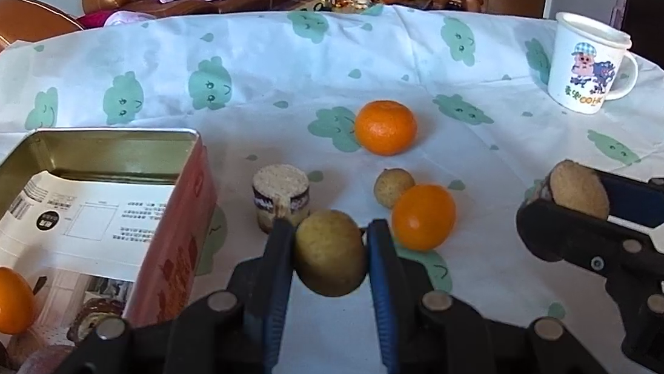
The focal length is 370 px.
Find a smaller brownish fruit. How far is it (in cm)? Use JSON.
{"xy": [393, 187], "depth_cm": 21.7}
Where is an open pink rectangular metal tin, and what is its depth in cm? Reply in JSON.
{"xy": [171, 257], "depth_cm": 15.0}
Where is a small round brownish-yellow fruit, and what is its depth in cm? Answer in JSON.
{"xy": [330, 251], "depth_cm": 10.2}
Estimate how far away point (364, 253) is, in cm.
10.7
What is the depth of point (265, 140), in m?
0.290
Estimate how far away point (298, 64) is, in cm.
37.2
